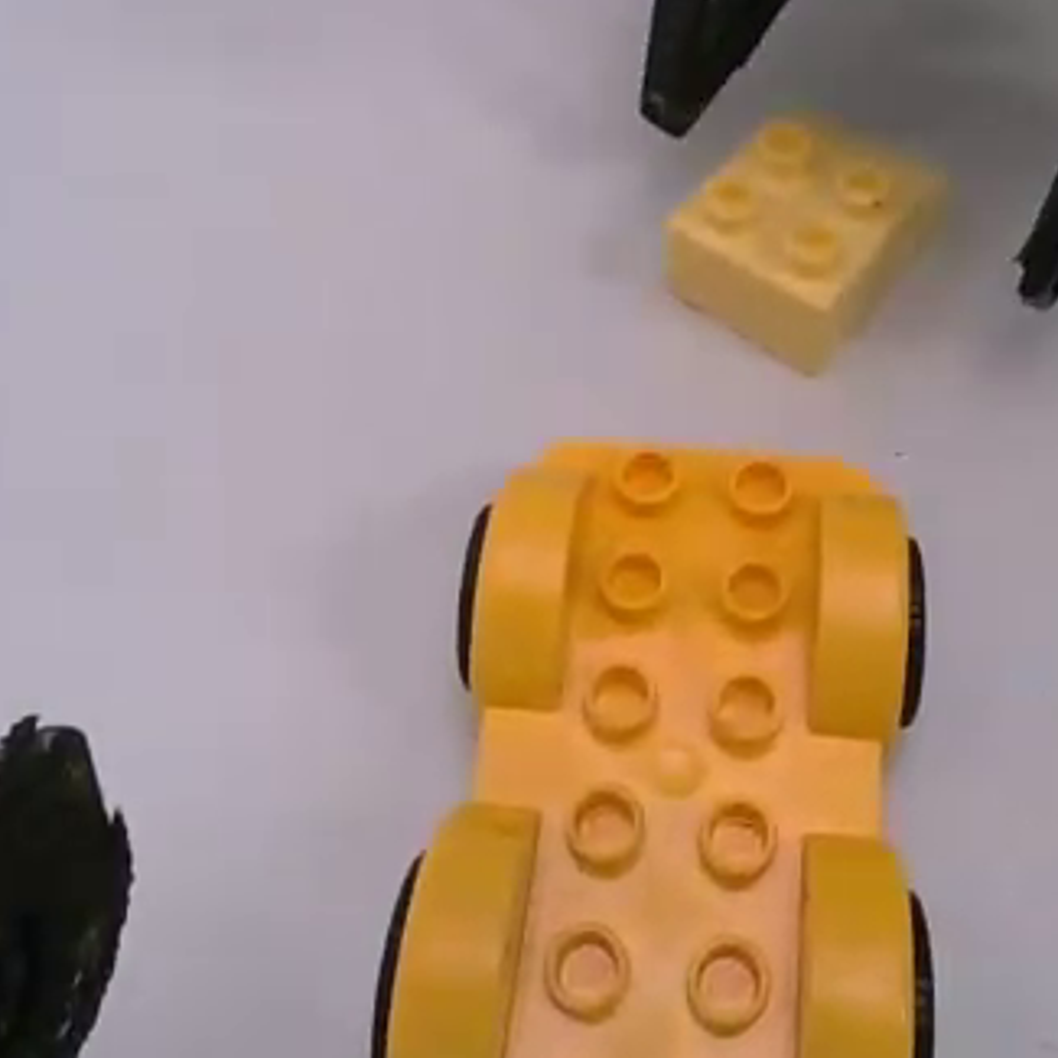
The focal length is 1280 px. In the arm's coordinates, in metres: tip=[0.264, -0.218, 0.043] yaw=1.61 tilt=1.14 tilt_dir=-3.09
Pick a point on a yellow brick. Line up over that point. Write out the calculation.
Yellow brick: at (802, 242)
Going straight down, the gripper lands at: (735, 987)
Error right in the image ≈ 0.012 m
Error up in the image ≈ 0.112 m
Image right, in the arm's axes = (cos(yaw), sin(yaw)) = (cos(1.61), sin(1.61)) = (-0.039, 0.999)
Image up, in the arm's axes = (-sin(yaw), cos(yaw)) = (-0.999, -0.039)
Move = error right × image right + error up × image up = 0.012 × (-0.039, 0.999) + 0.112 × (-0.999, -0.039) = (-0.112, 0.008) m
Target = tip + move = (0.264, -0.218) + (-0.112, 0.008) = (0.152, -0.210) m
Distance to move = √((-0.112)² + 0.008²) = 0.112 m
Lined up already (within 0.02 m)? 0.112 ≥ 0.02, so no
